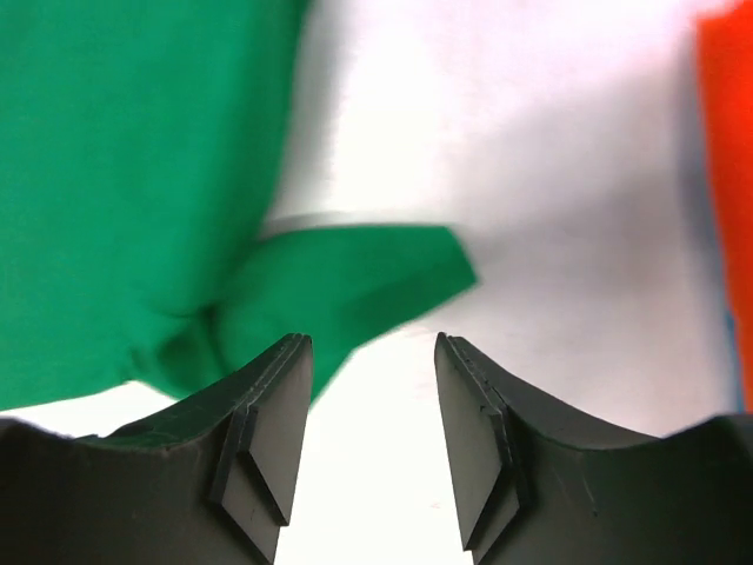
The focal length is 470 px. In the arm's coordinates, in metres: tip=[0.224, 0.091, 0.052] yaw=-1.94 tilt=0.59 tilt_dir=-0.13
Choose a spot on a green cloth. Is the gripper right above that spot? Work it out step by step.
Green cloth: pixel (145, 111)
Going straight down, the gripper lands at: (384, 293)
Error right in the image ≈ -0.103 m
Error up in the image ≈ 0.073 m
Image right, in the arm's axes = (cos(yaw), sin(yaw)) = (cos(-1.94), sin(-1.94)) = (-0.361, -0.933)
Image up, in the arm's axes = (-sin(yaw), cos(yaw)) = (0.933, -0.361)
Move = error right × image right + error up × image up = -0.103 × (-0.361, -0.933) + 0.073 × (0.933, -0.361) = (0.105, 0.070) m
Target = tip + move = (0.224, 0.091) + (0.105, 0.070) = (0.329, 0.161) m
Distance to move = √(0.105² + 0.070²) = 0.126 m
Lined up (within 0.02 m)? 0.126 ≥ 0.02, so no
